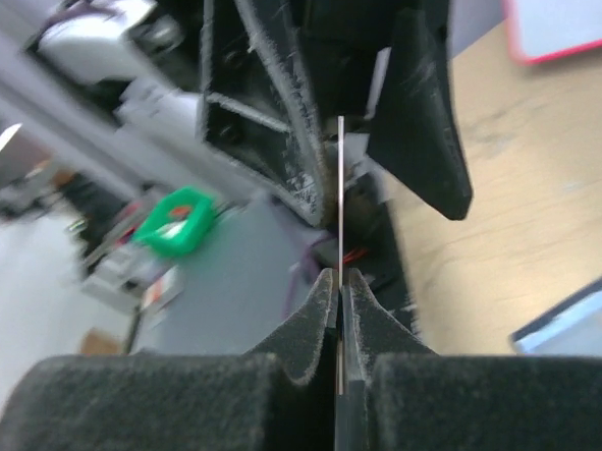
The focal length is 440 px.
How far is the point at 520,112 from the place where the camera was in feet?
1.58

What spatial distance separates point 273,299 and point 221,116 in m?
0.46

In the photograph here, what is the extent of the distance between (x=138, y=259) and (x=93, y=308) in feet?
5.87

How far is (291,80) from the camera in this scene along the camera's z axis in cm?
15.2

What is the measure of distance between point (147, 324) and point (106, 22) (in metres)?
0.64

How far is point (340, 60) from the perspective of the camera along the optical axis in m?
0.20

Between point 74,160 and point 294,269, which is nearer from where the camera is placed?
point 294,269

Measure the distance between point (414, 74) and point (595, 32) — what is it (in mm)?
368

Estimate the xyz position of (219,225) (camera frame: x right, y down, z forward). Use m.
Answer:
(-0.161, 0.000, 0.907)

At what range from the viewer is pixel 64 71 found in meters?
0.47

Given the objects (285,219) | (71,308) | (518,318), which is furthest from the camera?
(71,308)

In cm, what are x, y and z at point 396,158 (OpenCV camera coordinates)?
(4.4, -3.1, 19.8)

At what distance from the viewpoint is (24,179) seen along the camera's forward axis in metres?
1.16

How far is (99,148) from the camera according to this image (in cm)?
104.8

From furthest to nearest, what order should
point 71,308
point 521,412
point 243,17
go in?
point 71,308 → point 243,17 → point 521,412

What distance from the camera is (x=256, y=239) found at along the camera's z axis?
0.77 meters

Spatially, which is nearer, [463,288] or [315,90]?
[315,90]

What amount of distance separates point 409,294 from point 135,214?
1206mm

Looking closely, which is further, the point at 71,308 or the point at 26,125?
the point at 71,308

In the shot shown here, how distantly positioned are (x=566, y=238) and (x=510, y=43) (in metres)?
0.33

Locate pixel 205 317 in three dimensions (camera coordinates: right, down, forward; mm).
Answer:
(-155, 150, 742)

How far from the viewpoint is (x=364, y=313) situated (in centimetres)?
9.9

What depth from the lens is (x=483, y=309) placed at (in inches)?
15.08
